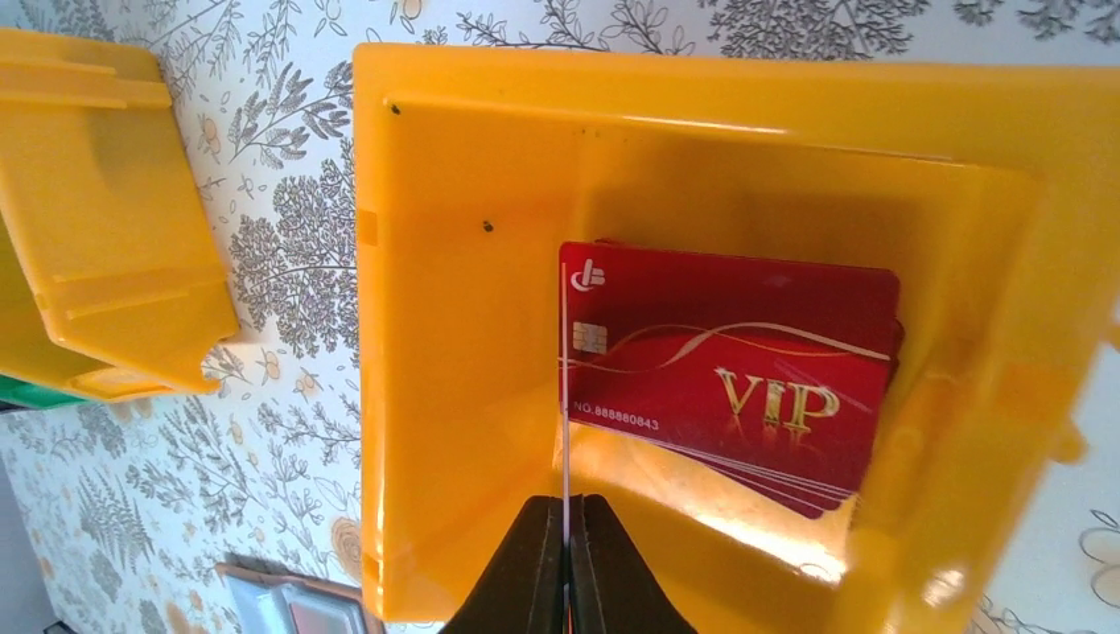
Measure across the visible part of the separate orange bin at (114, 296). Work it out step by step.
Physical size ≈ 18.8 cm
Edges: (118, 45), (118, 399)
Apparent size = 399 - 45 = 354 px
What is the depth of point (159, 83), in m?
0.27
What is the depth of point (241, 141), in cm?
26.2
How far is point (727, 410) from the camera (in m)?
0.15
